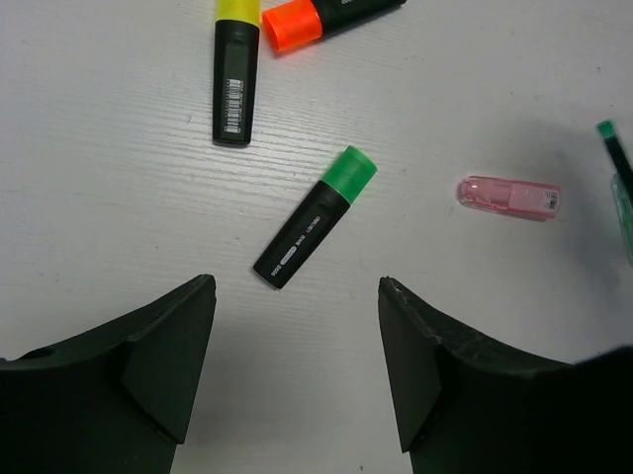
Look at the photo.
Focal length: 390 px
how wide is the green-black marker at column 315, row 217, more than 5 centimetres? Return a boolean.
False
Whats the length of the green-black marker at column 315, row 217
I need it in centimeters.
10.6
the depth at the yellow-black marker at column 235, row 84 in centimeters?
23.9
